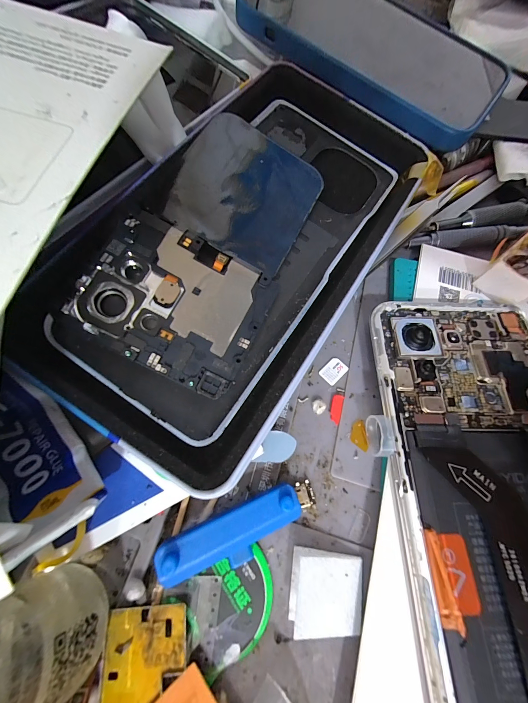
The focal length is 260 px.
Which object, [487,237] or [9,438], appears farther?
[487,237]

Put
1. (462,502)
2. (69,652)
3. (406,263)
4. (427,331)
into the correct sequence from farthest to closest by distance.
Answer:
(406,263)
(427,331)
(462,502)
(69,652)

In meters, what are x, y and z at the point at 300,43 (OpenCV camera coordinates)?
(0.021, -0.175, 0.145)

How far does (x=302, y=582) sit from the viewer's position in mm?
82

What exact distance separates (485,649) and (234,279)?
141 mm

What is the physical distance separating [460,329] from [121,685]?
17.7cm

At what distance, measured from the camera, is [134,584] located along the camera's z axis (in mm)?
85

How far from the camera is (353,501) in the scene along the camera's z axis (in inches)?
4.01

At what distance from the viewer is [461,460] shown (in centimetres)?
9.4

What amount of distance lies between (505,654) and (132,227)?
183 mm

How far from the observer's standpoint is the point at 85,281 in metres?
0.092

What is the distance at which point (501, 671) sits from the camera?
73mm

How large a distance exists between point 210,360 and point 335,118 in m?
0.142

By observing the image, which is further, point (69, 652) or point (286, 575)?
point (286, 575)

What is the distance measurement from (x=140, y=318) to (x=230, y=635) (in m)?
0.111

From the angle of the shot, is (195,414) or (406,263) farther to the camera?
(406,263)

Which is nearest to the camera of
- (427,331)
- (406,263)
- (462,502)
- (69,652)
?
(69,652)

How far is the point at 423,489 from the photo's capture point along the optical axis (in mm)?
91

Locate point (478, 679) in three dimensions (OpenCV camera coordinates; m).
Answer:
(0.061, 0.094, 0.073)

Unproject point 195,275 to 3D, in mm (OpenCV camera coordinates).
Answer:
(-27, -30, 100)

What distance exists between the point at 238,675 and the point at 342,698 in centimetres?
3.3

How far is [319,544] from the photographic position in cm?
9.5

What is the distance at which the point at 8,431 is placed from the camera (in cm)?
8.6
